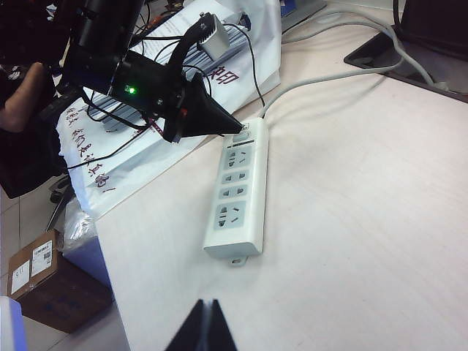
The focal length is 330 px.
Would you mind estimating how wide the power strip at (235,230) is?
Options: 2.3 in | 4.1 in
2.3 in
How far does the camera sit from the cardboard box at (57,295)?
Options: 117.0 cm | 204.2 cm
117.0 cm
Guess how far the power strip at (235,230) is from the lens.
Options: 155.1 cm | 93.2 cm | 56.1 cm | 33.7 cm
33.7 cm
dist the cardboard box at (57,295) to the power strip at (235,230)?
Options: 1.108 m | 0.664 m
1.108 m
